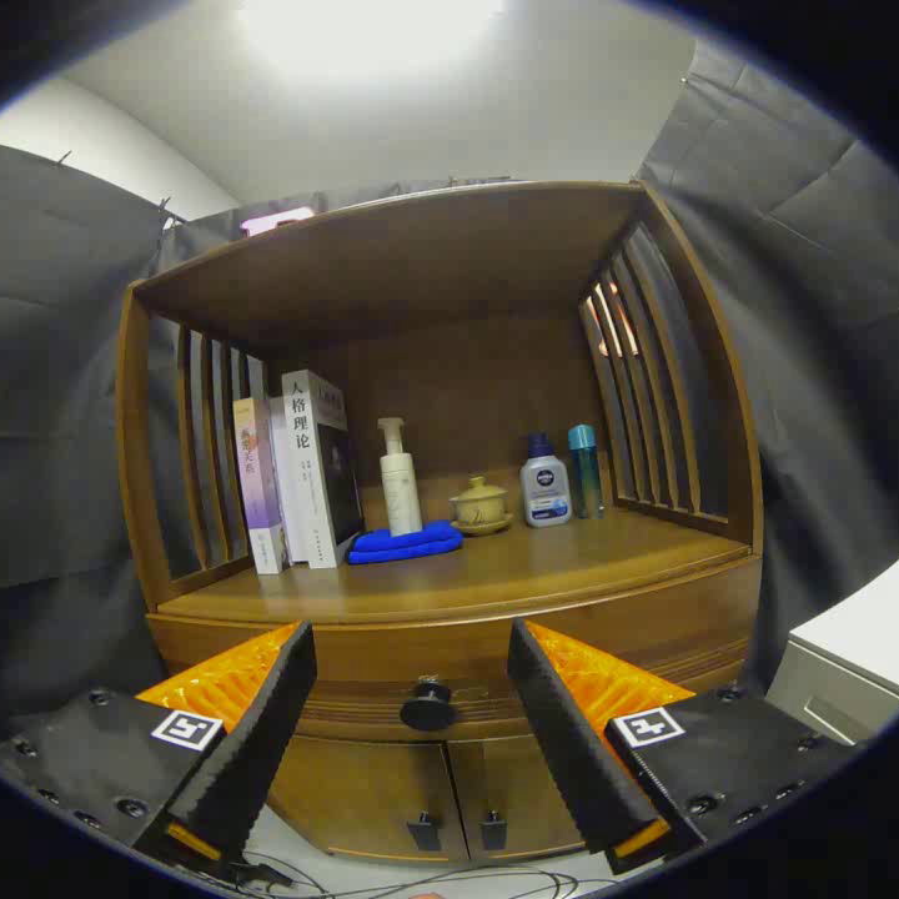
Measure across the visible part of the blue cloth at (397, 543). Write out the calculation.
True size ~ 13.3 cm
Endpoints: (350, 551), (461, 533)
Apparent size = sqrt((461 - 350)**2 + (551 - 533)**2) = 112 px
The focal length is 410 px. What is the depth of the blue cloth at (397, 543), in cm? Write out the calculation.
Depth = focal length * true size / apparent size = 410 * 13.3 / 112 = 48.7 cm
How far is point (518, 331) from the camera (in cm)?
61.5
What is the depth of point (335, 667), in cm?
27.7
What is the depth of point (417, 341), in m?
0.64
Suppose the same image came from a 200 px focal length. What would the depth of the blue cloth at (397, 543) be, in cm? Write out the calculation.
Depth = focal length * true size / apparent size = 200 * 13.3 / 112 = 23.8 cm
